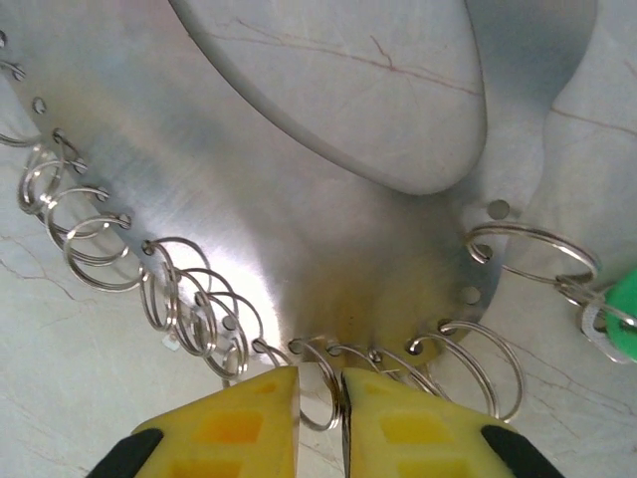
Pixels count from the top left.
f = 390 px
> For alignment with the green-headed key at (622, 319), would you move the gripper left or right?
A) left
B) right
B
